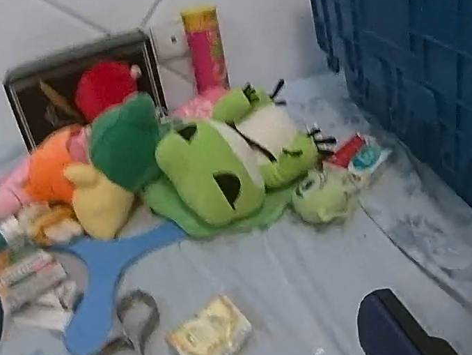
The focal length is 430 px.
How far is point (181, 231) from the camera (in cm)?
53.9
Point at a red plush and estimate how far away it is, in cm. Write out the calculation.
Location: (108, 82)
Opposite edges: (75, 104), (134, 67)
Size in pixels = sqrt((134 - 75)**2 + (104 - 67)**2) = 70 px
Real size ~ 11.8 cm
Depth = focal length * real size / size in pixels = 430 * 11.8 / 70 = 72.5 cm
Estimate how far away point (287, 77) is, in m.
0.929
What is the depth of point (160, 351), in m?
0.393
